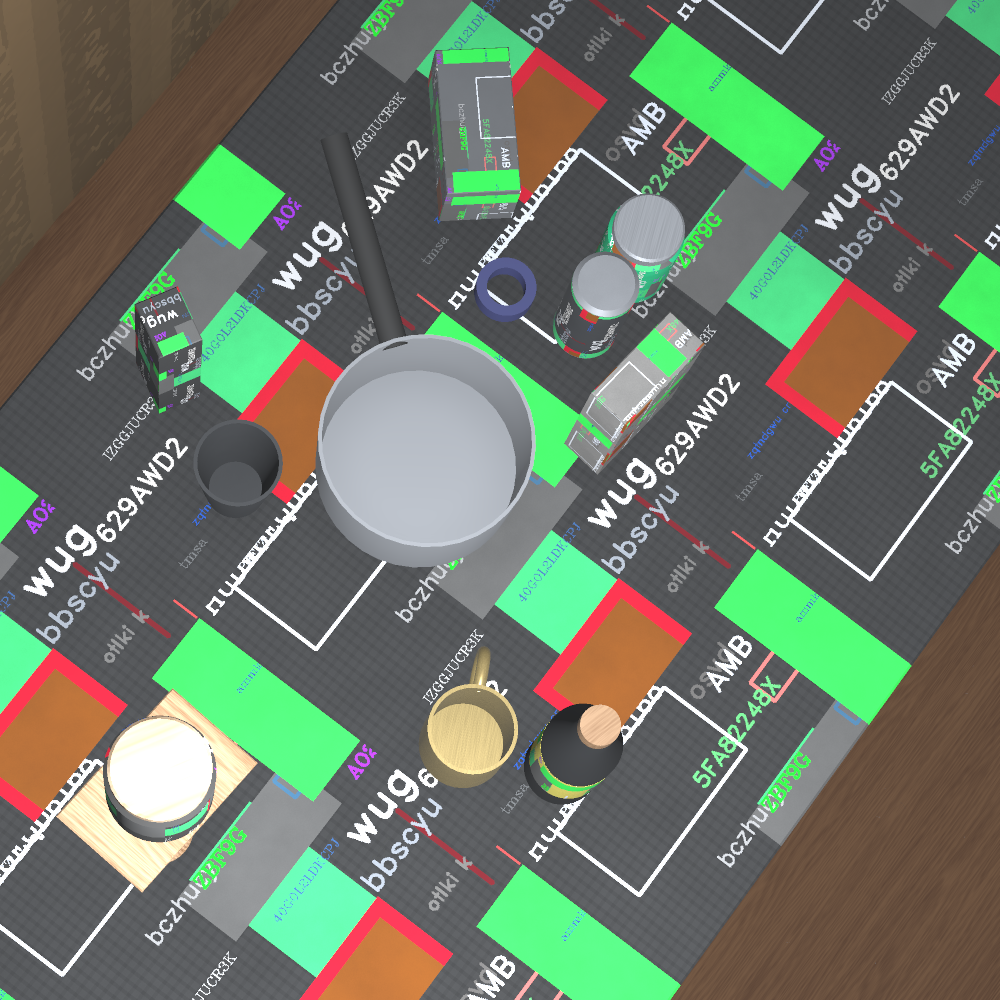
**Which is closer to where the photo was taken from, the can at [595, 304] or the point at [164, 195]?
a: the point at [164, 195] b: the can at [595, 304]**
b: the can at [595, 304]

**Along the viewing direction, how far away is the box at [634, 392]?
a: 242 centimetres b: 375 centimetres**
a: 242 centimetres

**Looking at this photo, what's the depth of the point at [77, 307]?
a: 352 centimetres b: 751 centimetres**
a: 352 centimetres

**How much distance separates the camera from the pot at [415, 422]?
a: 120 centimetres b: 56 centimetres c: 257 centimetres**
c: 257 centimetres

**distance from camera to the point at [276, 361]?
a: 518 centimetres b: 128 centimetres c: 257 centimetres**
c: 257 centimetres

**Measure the point at [77, 307] to the can at [595, 304], straight line.
a: 32 centimetres b: 62 centimetres c: 227 centimetres d: 118 centimetres**
d: 118 centimetres

**How far into the scene is the point at [952, 418], counting from the camera?
a: 496 centimetres b: 939 centimetres c: 139 centimetres d: 262 centimetres**
d: 262 centimetres

